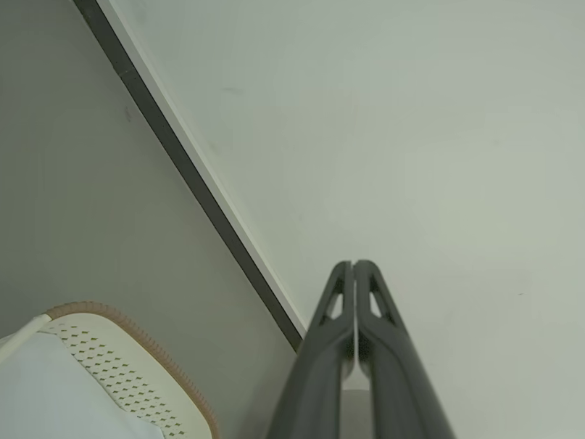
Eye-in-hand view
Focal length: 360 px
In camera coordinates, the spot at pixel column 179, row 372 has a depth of 452 millimeters.
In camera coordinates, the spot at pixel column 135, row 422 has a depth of 485 millimeters.
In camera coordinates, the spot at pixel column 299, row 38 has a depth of 619 millimeters.
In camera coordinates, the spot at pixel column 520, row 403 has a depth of 863 millimeters.
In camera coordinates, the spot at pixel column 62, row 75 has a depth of 632 millimeters.
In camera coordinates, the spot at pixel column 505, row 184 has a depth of 625 millimeters.
